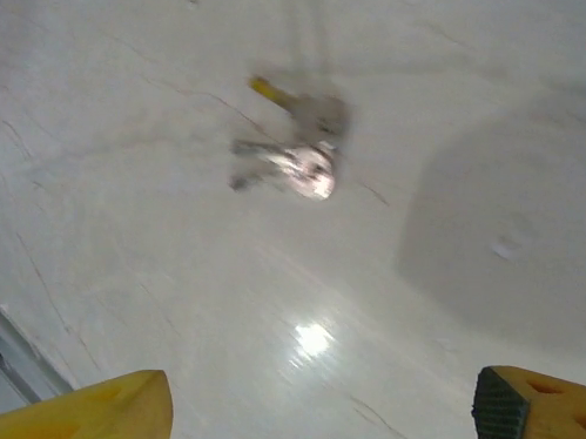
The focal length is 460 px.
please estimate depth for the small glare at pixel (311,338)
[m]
0.159 metres
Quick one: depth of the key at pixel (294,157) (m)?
0.157 metres
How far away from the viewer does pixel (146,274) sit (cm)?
19.2 centimetres
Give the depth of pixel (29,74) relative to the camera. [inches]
8.5 inches
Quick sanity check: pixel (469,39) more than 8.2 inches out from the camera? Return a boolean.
False
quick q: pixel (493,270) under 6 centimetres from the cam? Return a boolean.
False
